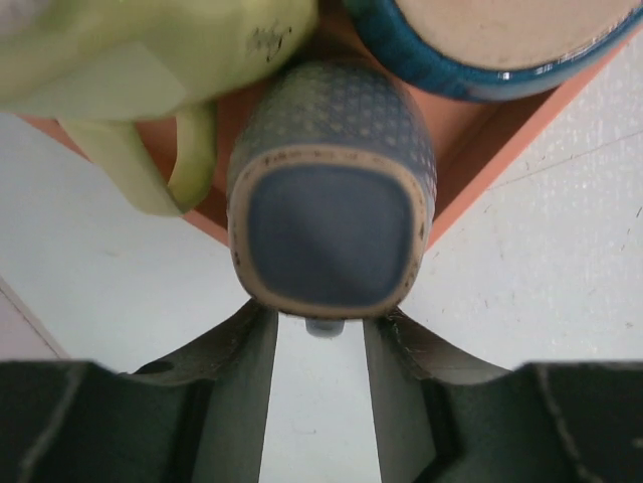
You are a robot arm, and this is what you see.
(1) Estimate the distance from the camera to the blue mug at (502, 30). (in inches) Number only.
Solution: 3.4
(2) Which is more close to camera, the orange tray at (482, 141) or the point at (122, 272)?
Solution: orange tray at (482, 141)
(3) What distance separates the point at (568, 66) from the camera in inches? Number only.
Solution: 3.6
